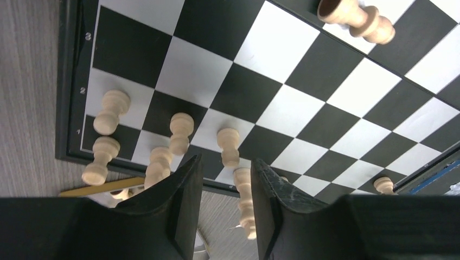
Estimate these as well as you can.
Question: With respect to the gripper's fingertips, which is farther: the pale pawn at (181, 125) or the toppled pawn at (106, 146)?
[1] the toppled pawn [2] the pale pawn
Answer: 1

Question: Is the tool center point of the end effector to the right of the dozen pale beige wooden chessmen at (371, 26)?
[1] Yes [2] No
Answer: 2

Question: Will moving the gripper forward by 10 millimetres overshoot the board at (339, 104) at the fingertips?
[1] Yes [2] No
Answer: 2

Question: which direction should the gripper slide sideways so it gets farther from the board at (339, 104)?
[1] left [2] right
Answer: 1

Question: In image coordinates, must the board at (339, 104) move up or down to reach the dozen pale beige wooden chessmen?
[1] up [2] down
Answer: 1

